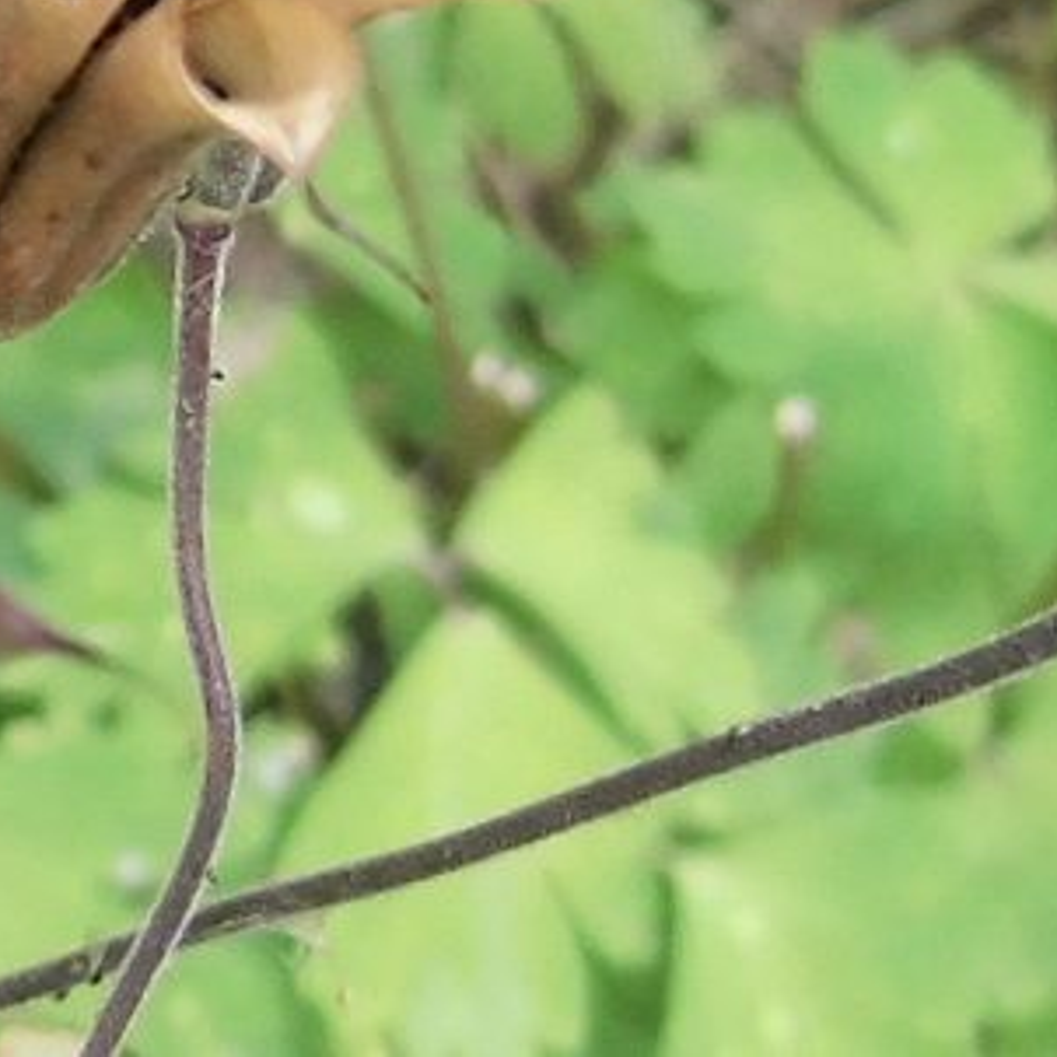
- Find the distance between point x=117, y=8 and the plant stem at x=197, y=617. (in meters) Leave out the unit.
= 0.017
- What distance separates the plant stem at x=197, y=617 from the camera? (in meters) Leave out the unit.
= 0.112
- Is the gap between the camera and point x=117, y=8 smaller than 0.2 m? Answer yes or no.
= Yes.
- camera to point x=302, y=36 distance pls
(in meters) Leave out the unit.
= 0.103
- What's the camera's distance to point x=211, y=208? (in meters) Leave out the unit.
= 0.109
